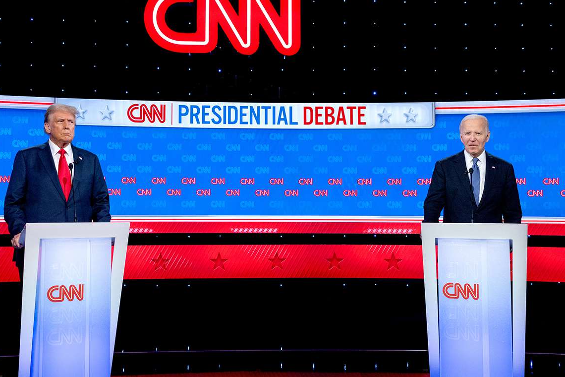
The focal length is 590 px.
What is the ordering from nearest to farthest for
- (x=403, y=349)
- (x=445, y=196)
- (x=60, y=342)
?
(x=60, y=342)
(x=445, y=196)
(x=403, y=349)

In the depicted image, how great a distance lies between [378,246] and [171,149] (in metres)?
2.10

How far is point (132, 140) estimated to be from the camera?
5.21m

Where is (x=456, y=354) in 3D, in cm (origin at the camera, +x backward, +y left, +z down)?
(-302, -89, 85)

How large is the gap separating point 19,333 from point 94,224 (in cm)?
291

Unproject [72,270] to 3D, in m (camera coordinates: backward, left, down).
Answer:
(-2.79, 1.02, 0.40)

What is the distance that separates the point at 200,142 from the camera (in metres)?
5.33

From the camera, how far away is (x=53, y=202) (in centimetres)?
322

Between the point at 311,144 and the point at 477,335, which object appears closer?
the point at 477,335

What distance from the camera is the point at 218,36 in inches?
212

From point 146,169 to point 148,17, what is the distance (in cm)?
135

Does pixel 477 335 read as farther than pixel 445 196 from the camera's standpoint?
No

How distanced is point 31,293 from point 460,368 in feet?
7.07

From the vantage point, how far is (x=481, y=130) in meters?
3.43

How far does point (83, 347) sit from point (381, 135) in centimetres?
352

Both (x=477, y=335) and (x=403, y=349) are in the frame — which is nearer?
(x=477, y=335)

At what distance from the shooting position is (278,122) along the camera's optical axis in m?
5.41

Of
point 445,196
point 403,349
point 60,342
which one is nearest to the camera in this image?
point 60,342

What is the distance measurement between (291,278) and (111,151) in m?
2.02

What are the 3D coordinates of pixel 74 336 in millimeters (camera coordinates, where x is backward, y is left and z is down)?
(-2788, 1017, 724)

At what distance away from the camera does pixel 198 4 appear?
5240 millimetres

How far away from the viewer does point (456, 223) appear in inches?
117

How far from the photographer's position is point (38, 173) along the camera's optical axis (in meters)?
3.21
